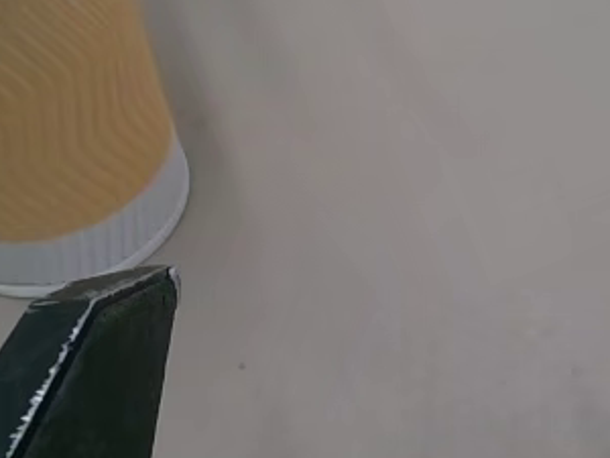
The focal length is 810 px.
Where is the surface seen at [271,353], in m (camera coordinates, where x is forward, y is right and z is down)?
(0.209, -0.008, 0.032)

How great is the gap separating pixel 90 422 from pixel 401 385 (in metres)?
0.140

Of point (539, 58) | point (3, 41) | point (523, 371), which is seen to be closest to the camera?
point (3, 41)

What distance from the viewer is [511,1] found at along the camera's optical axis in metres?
0.313

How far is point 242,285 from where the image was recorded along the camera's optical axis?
223 mm

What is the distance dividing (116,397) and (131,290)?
0.045 feet

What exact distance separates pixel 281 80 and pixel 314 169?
0.141ft

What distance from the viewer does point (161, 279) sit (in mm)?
100

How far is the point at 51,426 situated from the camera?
0.213 ft

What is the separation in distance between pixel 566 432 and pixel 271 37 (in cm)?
17.2

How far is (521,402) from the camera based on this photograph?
0.200 meters

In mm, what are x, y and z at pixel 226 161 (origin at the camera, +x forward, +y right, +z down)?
(252, -24, -21)

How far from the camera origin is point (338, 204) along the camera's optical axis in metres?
0.242

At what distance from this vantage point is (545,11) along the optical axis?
0.310 m

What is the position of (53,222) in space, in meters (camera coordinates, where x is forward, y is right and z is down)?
(0.196, -0.059, -0.001)

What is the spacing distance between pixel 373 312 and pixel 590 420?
2.48 inches

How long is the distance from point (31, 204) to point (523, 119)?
16.0 centimetres

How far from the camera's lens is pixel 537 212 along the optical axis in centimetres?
24.1

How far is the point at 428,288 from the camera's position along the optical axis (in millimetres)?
223

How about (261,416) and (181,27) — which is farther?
(181,27)

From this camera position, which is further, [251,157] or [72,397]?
[251,157]

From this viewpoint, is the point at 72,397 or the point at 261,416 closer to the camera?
the point at 72,397

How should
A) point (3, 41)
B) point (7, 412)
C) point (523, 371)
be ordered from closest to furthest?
1. point (7, 412)
2. point (3, 41)
3. point (523, 371)
